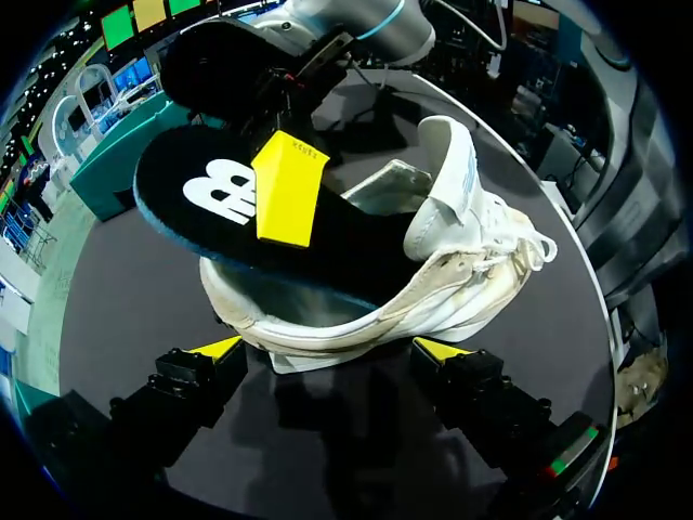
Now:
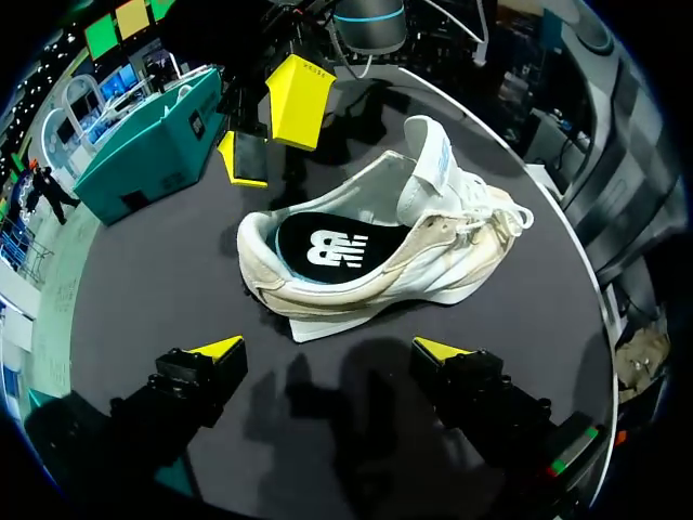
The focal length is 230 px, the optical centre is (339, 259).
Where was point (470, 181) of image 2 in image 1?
[490, 203]
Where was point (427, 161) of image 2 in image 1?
[448, 178]
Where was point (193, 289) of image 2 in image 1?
[176, 301]
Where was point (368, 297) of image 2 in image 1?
[359, 343]
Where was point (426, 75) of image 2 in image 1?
[439, 84]
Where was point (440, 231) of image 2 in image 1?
[454, 270]
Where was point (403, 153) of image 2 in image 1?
[413, 164]
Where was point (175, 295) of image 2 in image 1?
[159, 305]
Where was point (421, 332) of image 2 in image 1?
hidden
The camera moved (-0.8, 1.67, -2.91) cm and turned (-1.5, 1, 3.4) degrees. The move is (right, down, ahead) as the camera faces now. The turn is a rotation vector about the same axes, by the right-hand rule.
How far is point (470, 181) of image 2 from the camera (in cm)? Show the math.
Match in image 1: (490, 203)
Lens distortion: too large to triangulate
Depth by eye ≈ 15.8 cm
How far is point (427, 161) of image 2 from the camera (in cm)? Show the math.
Match in image 1: (448, 178)
Lens distortion: too large to triangulate
Depth by eye ≈ 9.9 cm
